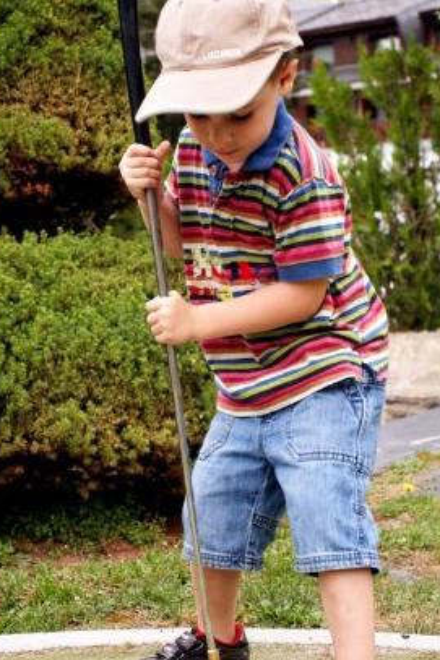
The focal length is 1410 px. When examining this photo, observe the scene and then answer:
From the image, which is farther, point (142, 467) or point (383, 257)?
point (383, 257)

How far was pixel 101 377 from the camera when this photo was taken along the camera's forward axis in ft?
17.3

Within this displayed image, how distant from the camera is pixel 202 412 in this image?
5466 mm

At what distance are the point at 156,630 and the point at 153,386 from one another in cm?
159

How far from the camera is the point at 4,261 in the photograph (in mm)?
5550

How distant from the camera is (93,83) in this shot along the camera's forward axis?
19.2 feet

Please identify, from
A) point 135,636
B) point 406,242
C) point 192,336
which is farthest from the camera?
point 406,242

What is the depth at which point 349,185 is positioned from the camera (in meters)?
12.1

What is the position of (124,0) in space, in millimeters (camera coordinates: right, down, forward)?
(-192, -662, 2822)

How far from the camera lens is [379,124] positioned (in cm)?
1365

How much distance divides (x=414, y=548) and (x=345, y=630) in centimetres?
256

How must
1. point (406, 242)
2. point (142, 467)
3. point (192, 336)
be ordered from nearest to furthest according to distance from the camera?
point (192, 336) → point (142, 467) → point (406, 242)

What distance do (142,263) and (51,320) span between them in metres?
0.60

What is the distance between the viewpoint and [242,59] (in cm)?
279

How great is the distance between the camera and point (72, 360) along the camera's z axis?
5.24 metres

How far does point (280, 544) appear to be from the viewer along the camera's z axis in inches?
215

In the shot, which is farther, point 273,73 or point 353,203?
point 353,203

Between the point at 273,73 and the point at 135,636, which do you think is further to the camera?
the point at 135,636

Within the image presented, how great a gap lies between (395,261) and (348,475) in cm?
919

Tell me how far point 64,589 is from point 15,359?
991mm

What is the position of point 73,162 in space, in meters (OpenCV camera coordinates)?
(-0.59, -0.68, 5.71)

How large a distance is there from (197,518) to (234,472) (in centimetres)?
15

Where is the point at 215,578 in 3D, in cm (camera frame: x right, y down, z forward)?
(-1, 58, 328)
